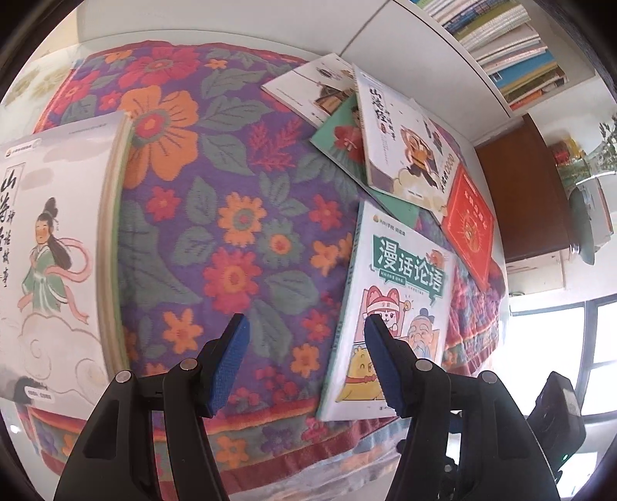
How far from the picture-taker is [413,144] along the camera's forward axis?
0.997 feet

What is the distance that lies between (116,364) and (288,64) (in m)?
0.386

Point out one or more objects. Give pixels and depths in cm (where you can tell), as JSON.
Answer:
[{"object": "red book", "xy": [468, 219], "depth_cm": 35.6}, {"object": "brown cabinet", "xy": [528, 185]}, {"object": "painted lady", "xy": [50, 250]}, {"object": "white bookshelf", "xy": [443, 69]}, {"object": "green book", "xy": [347, 142], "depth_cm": 24.5}, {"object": "white monkey book", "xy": [405, 142], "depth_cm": 29.2}]

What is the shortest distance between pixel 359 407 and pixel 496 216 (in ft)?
2.080

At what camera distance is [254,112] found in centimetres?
20.8

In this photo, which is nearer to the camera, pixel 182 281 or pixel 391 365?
pixel 391 365

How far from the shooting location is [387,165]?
25.9 centimetres

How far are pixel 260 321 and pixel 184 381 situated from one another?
111 mm

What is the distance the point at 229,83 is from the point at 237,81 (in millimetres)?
11

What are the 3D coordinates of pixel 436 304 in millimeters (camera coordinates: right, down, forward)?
(164, 59, 264)

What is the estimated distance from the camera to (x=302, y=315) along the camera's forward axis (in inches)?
7.48

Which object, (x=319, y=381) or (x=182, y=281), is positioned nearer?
(x=182, y=281)

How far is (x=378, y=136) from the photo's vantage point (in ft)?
0.856

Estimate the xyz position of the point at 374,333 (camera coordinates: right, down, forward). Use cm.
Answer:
(3.0, 3.3, 9.8)

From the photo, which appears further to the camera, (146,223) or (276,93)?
(276,93)

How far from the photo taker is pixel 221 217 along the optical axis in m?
0.175

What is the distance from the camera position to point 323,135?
0.756 ft

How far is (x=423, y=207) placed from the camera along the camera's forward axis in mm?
287
